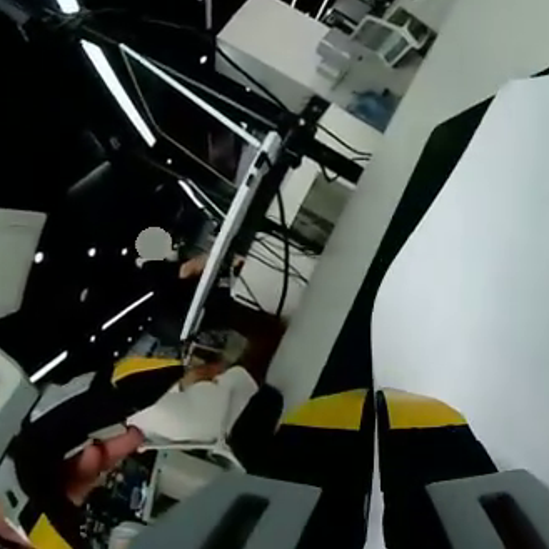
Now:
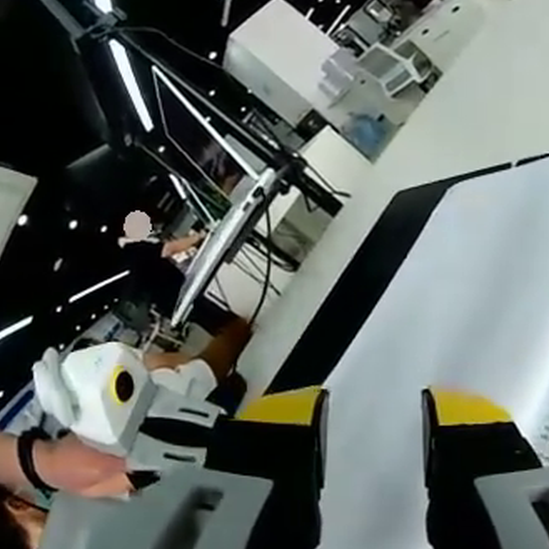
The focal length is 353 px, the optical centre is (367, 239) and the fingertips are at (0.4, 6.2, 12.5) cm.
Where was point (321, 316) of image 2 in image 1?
[363, 292]
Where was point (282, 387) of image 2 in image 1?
[329, 388]
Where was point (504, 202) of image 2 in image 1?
out of view
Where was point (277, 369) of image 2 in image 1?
[323, 363]
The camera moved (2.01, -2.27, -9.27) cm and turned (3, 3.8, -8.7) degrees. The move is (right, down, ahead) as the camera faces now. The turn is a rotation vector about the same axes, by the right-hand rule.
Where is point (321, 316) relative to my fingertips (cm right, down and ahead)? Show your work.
Match in image 1: (363, 292)
Lens distortion: small
With the camera's turn undone = (363, 292) rotated by (-3, -3.8, 8.7) degrees = (330, 308)
Parallax in x = 330 - 321 = 9 px, too small to triangulate
Depth ~ 36.2 cm
Right of the camera ~ -4.9 cm
Down from the camera ~ 8.1 cm
From the fingertips = (right, down, depth) - fingertips = (-4.9, 8.1, 36.2) - (0.4, 6.2, 12.5) = (-5.3, 1.9, 23.7) cm
If I closed now, would that point be between the fingertips? no
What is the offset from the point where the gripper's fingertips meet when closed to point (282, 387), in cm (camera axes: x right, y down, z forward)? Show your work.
Match in image 1: (329, 388)
Lens distortion: too large to triangulate
Depth ~ 31.7 cm
Right of the camera ~ -8.3 cm
Down from the camera ~ 14.6 cm
From the fingertips = (right, down, depth) - fingertips = (-8.3, 14.6, 31.7) - (0.4, 6.2, 12.5) = (-8.7, 8.4, 19.2) cm
If I closed now, would that point be between the fingertips? no
